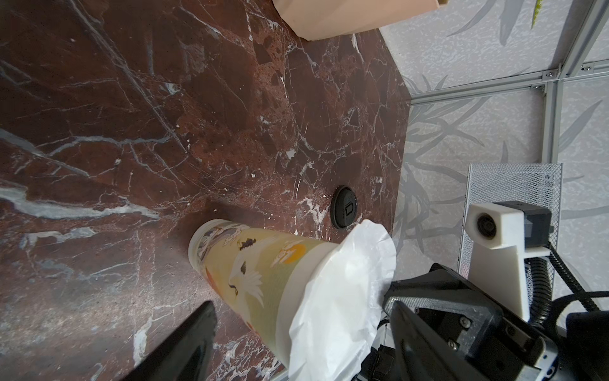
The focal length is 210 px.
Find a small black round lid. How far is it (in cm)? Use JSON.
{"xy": [344, 207], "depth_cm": 43.8}
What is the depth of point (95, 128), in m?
0.168
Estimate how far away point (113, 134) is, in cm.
17.6
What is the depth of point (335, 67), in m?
0.409
